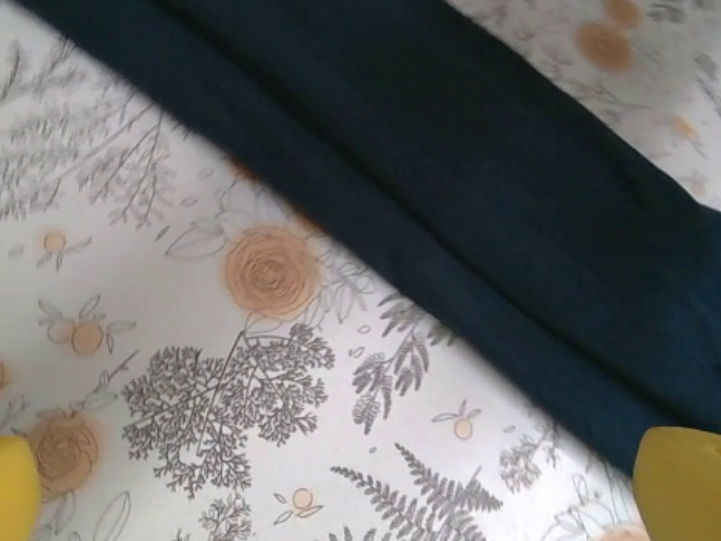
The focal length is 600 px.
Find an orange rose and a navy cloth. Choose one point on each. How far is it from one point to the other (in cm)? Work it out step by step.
Orange rose: at (62, 439), depth ≈ 21.4 cm
Navy cloth: at (621, 300), depth ≈ 28.4 cm
Difference in the image plane ≈ 23.9 cm
Depth difference = 28.4 - 21.4 = 7.0 cm
Distance = √(difference in the image plane² + depth difference²) = √(23.9² + 7.0²) = 24.9 cm
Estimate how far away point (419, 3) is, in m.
0.332
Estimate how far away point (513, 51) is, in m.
0.334
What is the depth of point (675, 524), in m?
0.085
